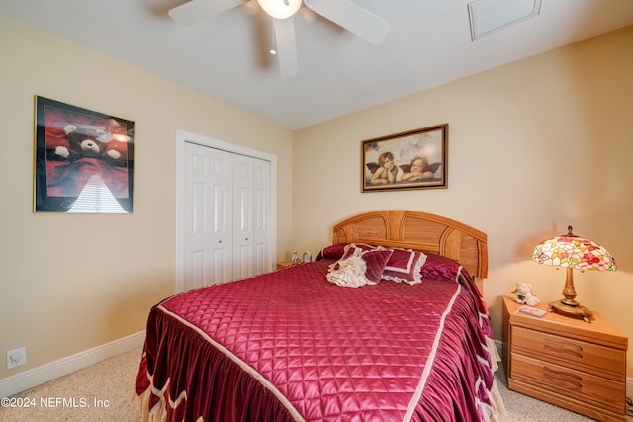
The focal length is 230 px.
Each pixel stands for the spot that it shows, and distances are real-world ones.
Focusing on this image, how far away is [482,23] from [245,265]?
10.8ft

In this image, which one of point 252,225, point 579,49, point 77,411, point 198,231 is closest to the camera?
point 77,411

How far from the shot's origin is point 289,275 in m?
2.05

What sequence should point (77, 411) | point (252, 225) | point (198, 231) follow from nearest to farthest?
point (77, 411)
point (198, 231)
point (252, 225)

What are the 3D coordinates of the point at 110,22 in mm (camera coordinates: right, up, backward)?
(-1463, 1340, -1666)

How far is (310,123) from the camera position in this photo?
341cm

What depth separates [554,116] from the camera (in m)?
1.87

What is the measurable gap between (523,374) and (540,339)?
0.92 ft

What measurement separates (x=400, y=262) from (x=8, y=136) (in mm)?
3017

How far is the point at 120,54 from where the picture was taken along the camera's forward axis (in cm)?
200

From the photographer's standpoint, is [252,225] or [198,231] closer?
[198,231]

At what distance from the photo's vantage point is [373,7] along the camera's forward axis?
4.98 feet

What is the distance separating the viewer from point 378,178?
278 cm

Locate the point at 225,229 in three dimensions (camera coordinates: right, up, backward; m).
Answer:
(-1.14, -0.24, -2.94)

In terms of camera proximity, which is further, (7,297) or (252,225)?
(252,225)

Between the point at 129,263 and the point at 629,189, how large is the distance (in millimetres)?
3950

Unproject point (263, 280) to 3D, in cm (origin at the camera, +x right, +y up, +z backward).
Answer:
(-42, -55, -188)

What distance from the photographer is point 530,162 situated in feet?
6.41

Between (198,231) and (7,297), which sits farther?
(198,231)

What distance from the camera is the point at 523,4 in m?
1.49

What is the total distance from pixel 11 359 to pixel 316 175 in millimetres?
3156

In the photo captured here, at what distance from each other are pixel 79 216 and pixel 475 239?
338cm

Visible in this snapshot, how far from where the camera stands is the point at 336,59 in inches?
79.5
